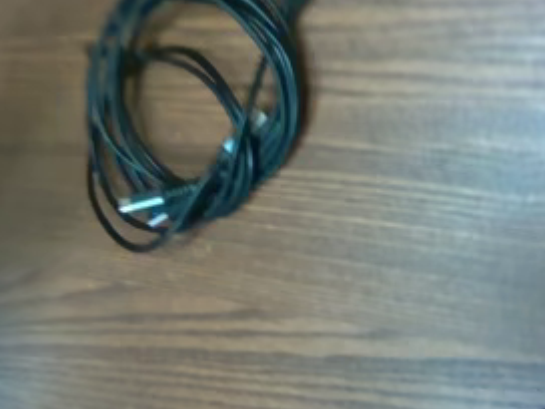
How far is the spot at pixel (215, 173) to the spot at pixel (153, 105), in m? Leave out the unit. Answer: 0.076
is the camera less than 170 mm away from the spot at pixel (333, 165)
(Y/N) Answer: N
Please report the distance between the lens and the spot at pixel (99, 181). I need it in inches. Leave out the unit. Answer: 16.4
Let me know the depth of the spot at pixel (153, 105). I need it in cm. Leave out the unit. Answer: 39.5
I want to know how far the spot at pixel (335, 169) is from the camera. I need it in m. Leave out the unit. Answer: 0.342
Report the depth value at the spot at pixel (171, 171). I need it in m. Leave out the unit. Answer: 0.391
